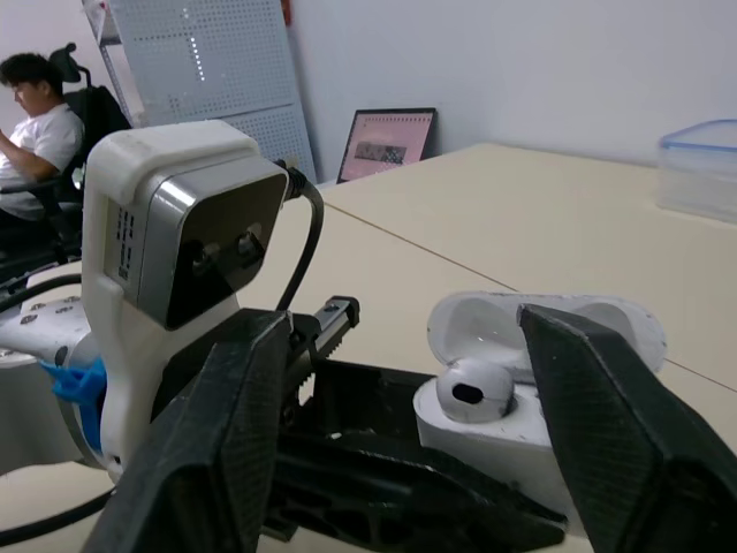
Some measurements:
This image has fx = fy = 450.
Along the optical axis, the spot at pixel (416, 250) is offset behind the spot at pixel (412, 464) by 0.40 metres.
Along the optical axis, the spot at pixel (365, 386) is offset behind the spot at pixel (124, 145) by 0.03 metres.
Along the optical axis, the spot at pixel (247, 225) is offset behind the spot at pixel (276, 380) by 0.03 metres.
From the lens, the spot at pixel (115, 191) is about 0.10 metres away.
A straight line from the spot at pixel (276, 380) to the spot at pixel (416, 250) would be 0.41 metres long.
